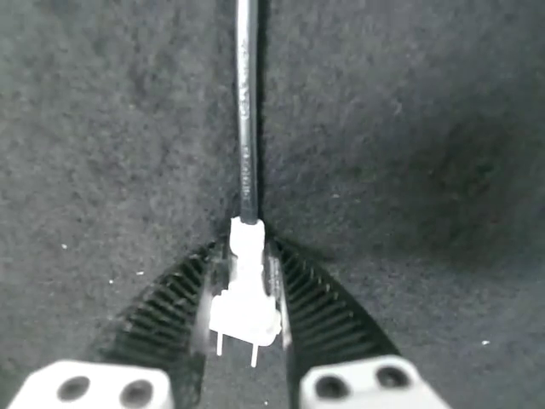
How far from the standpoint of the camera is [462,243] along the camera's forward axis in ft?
0.367

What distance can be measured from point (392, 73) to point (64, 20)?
0.071 m

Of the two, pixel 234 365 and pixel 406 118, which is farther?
pixel 234 365

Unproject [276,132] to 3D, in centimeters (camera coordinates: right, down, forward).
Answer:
(0.2, -1.6, 9.5)

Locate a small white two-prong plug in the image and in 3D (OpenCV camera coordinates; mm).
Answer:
[245,309], at (-7, 35, 124)

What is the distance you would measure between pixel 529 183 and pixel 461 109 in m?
0.030

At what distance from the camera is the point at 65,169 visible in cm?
10.5

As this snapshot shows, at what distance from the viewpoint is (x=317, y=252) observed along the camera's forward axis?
0.380ft

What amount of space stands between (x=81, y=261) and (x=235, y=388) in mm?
84

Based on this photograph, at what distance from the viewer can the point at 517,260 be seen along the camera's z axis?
0.114 m

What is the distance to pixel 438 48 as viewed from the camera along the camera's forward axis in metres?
0.082

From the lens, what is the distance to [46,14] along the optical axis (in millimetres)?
82

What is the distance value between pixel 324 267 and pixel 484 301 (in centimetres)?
5.3

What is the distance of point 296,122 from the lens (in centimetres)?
9.3

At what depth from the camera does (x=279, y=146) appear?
0.318 ft

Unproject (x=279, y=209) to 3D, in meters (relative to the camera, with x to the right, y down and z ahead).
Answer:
(0.003, 0.003, 0.108)

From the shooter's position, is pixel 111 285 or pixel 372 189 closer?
pixel 372 189

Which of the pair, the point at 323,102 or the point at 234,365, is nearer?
the point at 323,102
